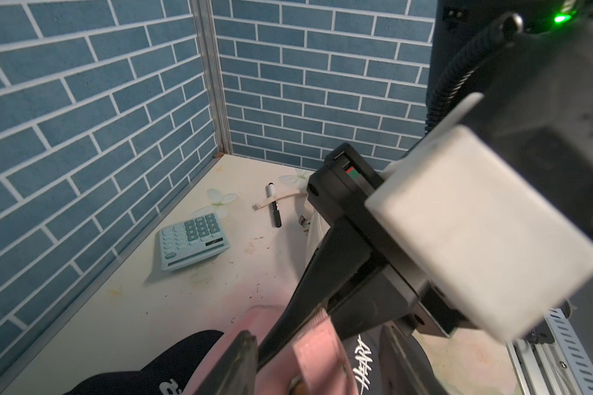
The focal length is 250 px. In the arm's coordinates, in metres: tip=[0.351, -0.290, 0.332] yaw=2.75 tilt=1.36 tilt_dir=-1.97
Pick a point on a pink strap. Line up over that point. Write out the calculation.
Pink strap: pixel (315, 349)
Spot straight below the gripper: (316, 335)
Gap right in the image: about 0.000 m
Gap up in the image: about -0.004 m
Image right, in the arm's axes = (cos(yaw), sin(yaw)) = (cos(2.75), sin(2.75)) = (-0.924, 0.382)
Image up, in the arm's axes = (-sin(yaw), cos(yaw)) = (-0.382, -0.924)
Move = gap right * image right + gap up * image up = 0.000 * (-0.924, 0.382) + (-0.004) * (-0.382, -0.924) = (0.002, 0.004) m
Goal = tip + move = (0.351, -0.290) + (0.002, 0.004) = (0.353, -0.286) m
Distance to move = sqrt(0.002^2 + 0.004^2) = 0.004 m
Lined up before the move (within 0.02 m)? 0.004 < 0.02, so yes
